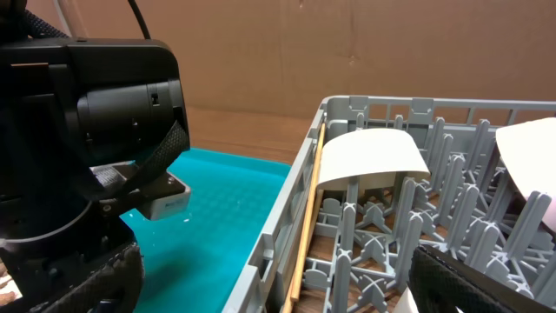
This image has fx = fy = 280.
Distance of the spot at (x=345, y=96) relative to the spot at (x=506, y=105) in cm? The distance is about 22.1 centimeters.
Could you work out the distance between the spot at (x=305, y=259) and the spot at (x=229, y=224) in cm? About 11.8 centimeters.
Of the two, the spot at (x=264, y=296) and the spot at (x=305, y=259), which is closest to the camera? Should be the spot at (x=264, y=296).
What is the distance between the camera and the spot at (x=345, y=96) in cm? Depth: 45.4 centimeters.
